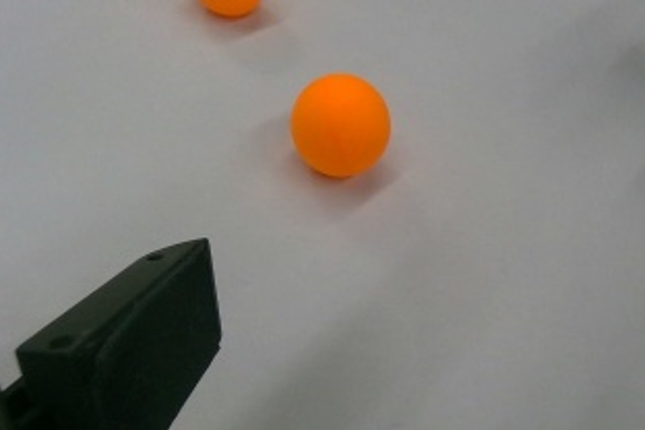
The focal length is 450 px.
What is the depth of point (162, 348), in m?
0.072
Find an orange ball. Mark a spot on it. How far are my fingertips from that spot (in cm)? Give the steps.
Where the fingertips would meet: pixel (430, 256), depth ~ 11.2 cm
Orange ball: pixel (340, 118), depth ~ 16.7 cm
Ahead = object depth - fingertip depth = 16.7 - 11.2 = 5.5 cm
Right of the fingertips ~ -2.9 cm
Down from the fingertips ~ -5.0 cm
Distance = sqrt(ahead**2 + right**2 + down**2) = sqrt(5.5**2 + (-2.9)**2 + (-5.0)**2) = 8.0 cm
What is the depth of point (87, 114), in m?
0.186
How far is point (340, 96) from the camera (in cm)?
16.9
